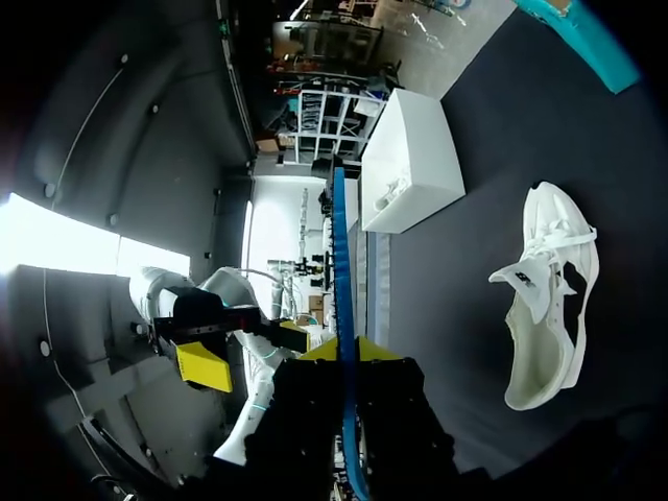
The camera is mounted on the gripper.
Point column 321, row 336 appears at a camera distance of 4237 millimeters.
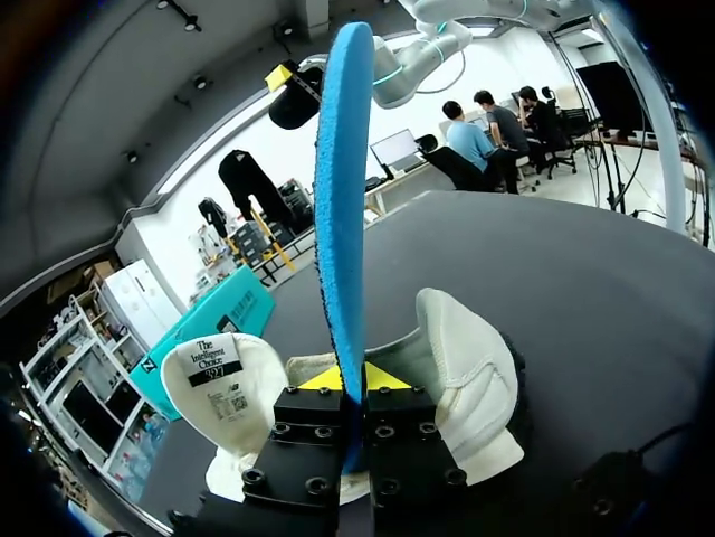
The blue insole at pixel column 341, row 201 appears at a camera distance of 62 millimeters.
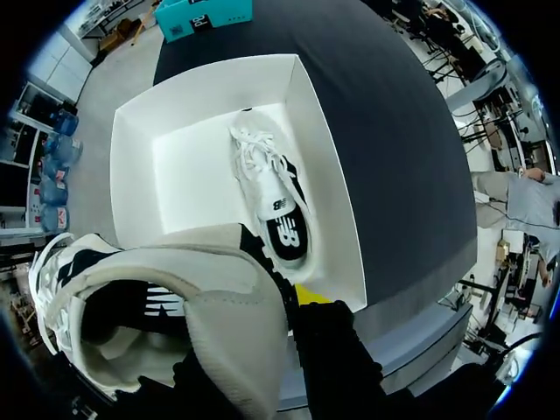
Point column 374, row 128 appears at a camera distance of 356 millimeters.
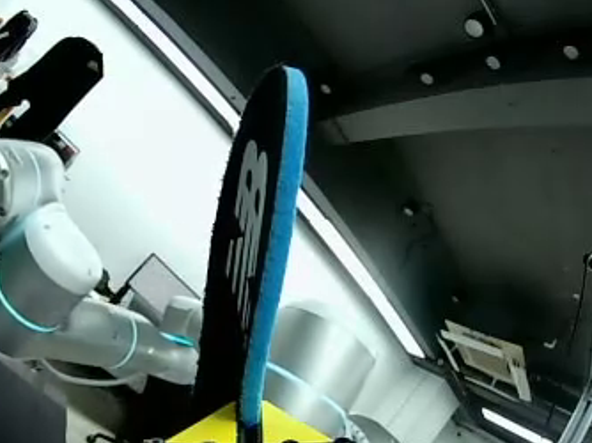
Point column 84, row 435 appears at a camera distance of 1872 millimeters.
